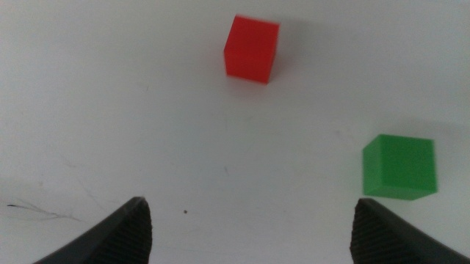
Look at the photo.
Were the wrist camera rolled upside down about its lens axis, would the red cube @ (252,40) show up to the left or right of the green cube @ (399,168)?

right

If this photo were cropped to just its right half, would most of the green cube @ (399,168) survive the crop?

yes

